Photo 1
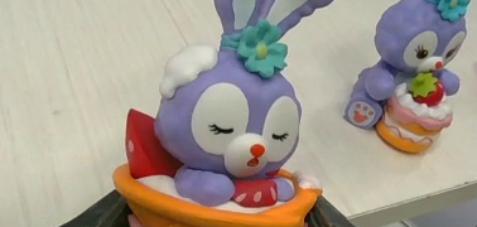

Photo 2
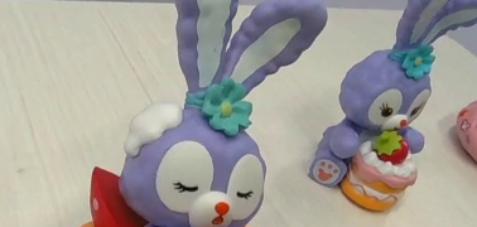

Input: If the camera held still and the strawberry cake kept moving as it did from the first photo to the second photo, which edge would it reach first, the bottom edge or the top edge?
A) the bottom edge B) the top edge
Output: A
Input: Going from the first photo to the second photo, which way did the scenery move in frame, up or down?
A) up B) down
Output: B
